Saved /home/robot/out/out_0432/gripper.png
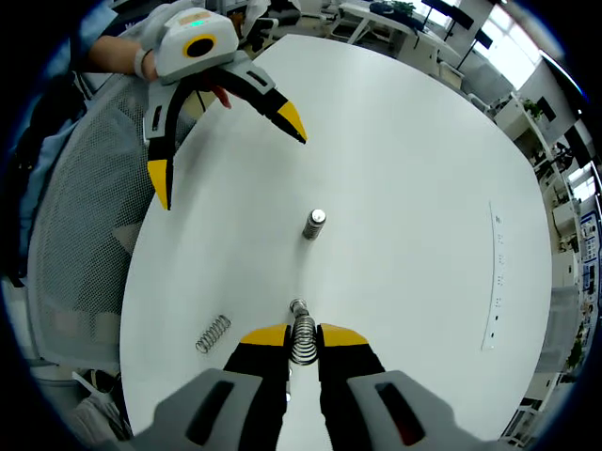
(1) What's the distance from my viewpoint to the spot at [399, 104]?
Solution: 31.4 centimetres
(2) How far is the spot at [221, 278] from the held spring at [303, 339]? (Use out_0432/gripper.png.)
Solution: 14.1 centimetres
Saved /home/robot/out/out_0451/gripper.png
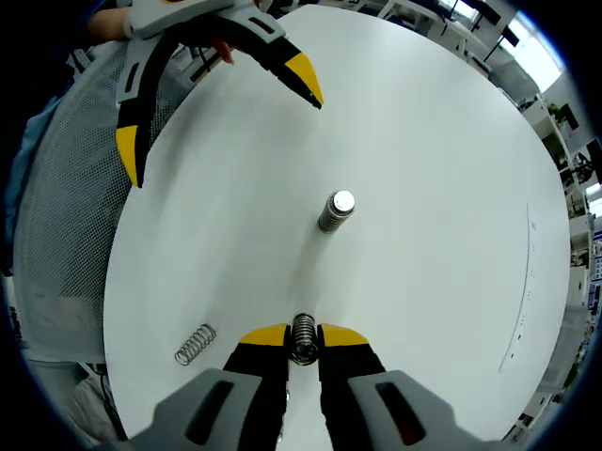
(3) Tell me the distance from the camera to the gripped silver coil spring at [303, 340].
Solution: 9.4 centimetres
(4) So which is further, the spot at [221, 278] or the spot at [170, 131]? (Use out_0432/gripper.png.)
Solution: the spot at [221, 278]
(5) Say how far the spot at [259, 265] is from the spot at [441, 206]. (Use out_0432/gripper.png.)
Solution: 27.7 centimetres
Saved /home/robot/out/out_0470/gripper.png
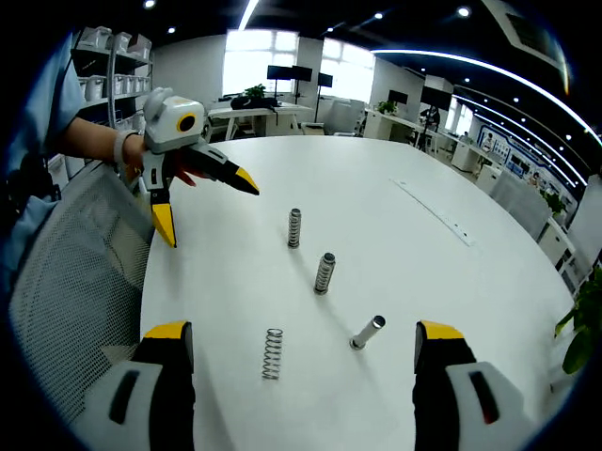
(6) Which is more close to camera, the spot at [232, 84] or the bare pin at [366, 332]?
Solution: the bare pin at [366, 332]
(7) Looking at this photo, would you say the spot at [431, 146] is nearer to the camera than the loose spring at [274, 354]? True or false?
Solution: false
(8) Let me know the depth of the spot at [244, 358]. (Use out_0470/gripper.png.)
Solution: 16.0 centimetres
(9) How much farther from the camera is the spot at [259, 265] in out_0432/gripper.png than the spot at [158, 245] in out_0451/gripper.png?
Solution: 5.7 centimetres
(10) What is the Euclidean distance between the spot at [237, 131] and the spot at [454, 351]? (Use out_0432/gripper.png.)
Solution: 47.3 centimetres
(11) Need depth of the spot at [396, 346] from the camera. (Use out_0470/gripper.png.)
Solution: 17.9 centimetres
